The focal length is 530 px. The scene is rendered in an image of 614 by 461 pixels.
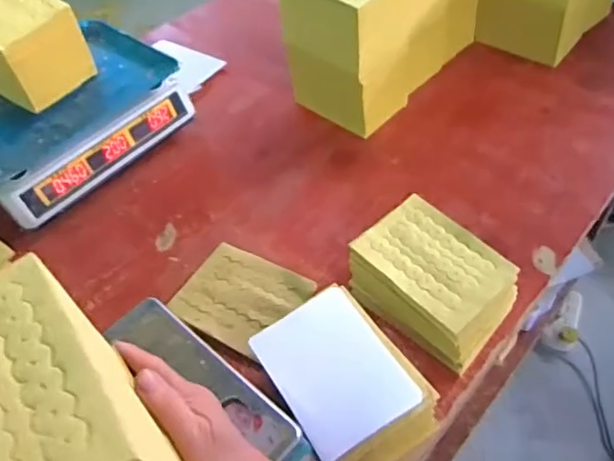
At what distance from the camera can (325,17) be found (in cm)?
72.8

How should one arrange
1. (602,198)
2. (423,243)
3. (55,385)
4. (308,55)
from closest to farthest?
(55,385) → (423,243) → (602,198) → (308,55)

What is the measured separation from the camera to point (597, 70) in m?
0.898

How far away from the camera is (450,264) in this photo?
23.69 inches

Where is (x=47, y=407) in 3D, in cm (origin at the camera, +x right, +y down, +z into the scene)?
(-13.0, 8.9, 27.5)

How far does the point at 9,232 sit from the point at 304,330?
466mm

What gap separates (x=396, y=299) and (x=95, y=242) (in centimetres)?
43.4

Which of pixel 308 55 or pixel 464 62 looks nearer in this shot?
pixel 308 55

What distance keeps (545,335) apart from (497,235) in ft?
2.964

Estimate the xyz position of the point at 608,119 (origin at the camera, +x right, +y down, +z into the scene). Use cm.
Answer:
(47.7, -17.6, 81.3)

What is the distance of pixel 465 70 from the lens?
92.7cm

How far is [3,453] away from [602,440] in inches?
59.23

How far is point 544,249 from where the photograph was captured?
683 millimetres

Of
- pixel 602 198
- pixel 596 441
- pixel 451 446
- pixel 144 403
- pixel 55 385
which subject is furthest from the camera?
pixel 596 441

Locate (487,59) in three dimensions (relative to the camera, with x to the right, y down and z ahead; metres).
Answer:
(0.327, -0.309, 0.940)

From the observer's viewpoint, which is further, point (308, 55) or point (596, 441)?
point (596, 441)

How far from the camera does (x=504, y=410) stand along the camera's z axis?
1374 millimetres

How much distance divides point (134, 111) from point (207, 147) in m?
0.120

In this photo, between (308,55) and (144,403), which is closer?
(144,403)

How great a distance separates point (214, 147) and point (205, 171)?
2.07 inches

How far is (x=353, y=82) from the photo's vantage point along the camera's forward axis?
78.1cm

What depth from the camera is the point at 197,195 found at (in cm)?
80.4

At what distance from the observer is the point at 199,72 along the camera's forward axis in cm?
96.4
